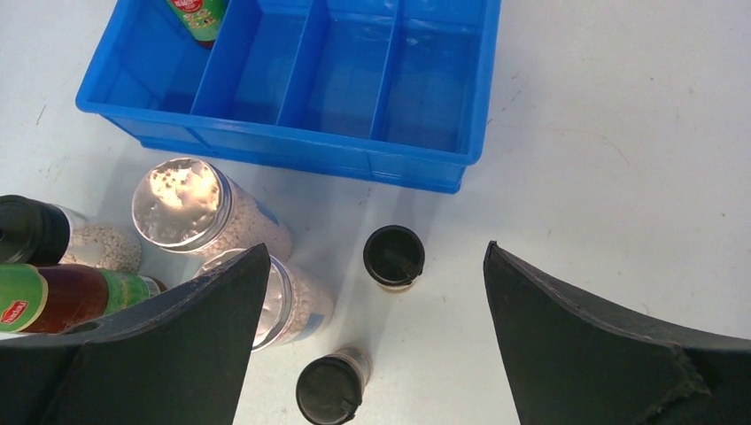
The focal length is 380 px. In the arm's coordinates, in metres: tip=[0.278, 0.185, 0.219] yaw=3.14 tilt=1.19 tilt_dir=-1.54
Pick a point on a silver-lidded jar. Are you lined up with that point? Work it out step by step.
Silver-lidded jar: at (199, 217)
Going straight down, the gripper lands at: (388, 285)
Gap right in the image: about -0.108 m
Gap up in the image: about 0.035 m
Image right, in the arm's axes = (cos(yaw), sin(yaw)) = (cos(3.14), sin(3.14)) = (-1.000, 0.002)
Image up, in the arm's axes = (-sin(yaw), cos(yaw)) = (-0.002, -1.000)
Move = gap right * image right + gap up * image up = -0.108 * (-1.000, 0.002) + 0.035 * (-0.002, -1.000) = (0.108, -0.035) m
Goal = tip + move = (0.278, 0.185) + (0.108, -0.035) = (0.386, 0.150) m
Distance to move = sqrt(0.108^2 + (-0.035)^2) = 0.114 m
Lined up (within 0.02 m)? 0.114 >= 0.02, so no
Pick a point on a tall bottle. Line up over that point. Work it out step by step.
Tall bottle: at (56, 297)
Going straight down, the gripper lands at: (388, 285)
Gap right in the image: about -0.214 m
Gap up in the image: about -0.007 m
Image right, in the arm's axes = (cos(yaw), sin(yaw)) = (cos(3.14), sin(3.14)) = (-1.000, 0.002)
Image up, in the arm's axes = (-sin(yaw), cos(yaw)) = (-0.002, -1.000)
Move = gap right * image right + gap up * image up = -0.214 * (-1.000, 0.002) + (-0.007) * (-0.002, -1.000) = (0.214, 0.007) m
Goal = tip + move = (0.278, 0.185) + (0.214, 0.007) = (0.492, 0.192) m
Distance to move = sqrt(0.214^2 + 0.007^2) = 0.214 m
Lined up already (within 0.02 m)? 0.214 >= 0.02, so no
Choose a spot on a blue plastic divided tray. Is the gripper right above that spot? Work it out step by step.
Blue plastic divided tray: at (337, 86)
Going straight down, the gripper lands at: (388, 285)
Gap right in the image: about -0.057 m
Gap up in the image: about 0.220 m
Image right, in the arm's axes = (cos(yaw), sin(yaw)) = (cos(3.14), sin(3.14)) = (-1.000, 0.002)
Image up, in the arm's axes = (-sin(yaw), cos(yaw)) = (-0.002, -1.000)
Move = gap right * image right + gap up * image up = -0.057 * (-1.000, 0.002) + 0.220 * (-0.002, -1.000) = (0.057, -0.220) m
Goal = tip + move = (0.278, 0.185) + (0.057, -0.220) = (0.335, -0.035) m
Distance to move = sqrt(0.057^2 + (-0.220)^2) = 0.227 m
Lined up (within 0.02 m)? 0.227 >= 0.02, so no
